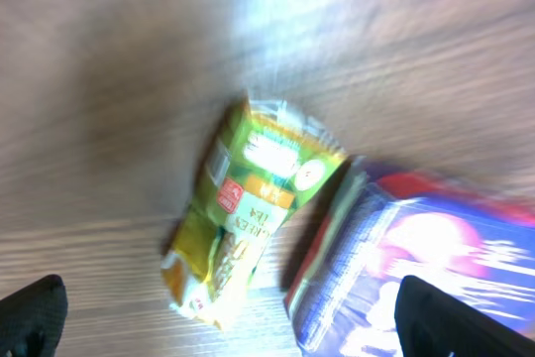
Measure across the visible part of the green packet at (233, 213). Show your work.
Actual size ~ 14.3 cm
Opposite edges: (173, 300), (302, 114)
Apparent size = sqrt((302 - 173)**2 + (300 - 114)**2) = 226 px
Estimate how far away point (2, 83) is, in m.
0.19
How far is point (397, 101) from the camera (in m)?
0.20
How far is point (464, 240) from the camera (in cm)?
17.0
